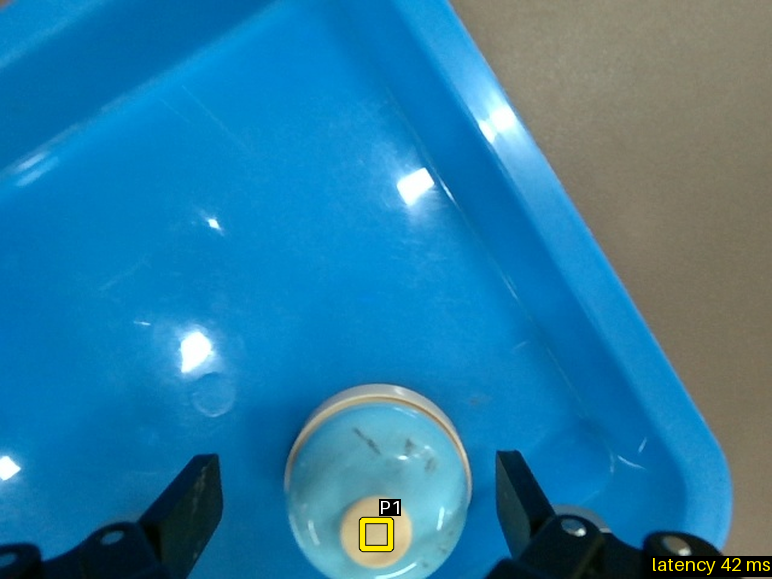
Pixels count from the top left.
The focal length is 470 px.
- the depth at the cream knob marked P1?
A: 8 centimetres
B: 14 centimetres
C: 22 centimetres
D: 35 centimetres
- B
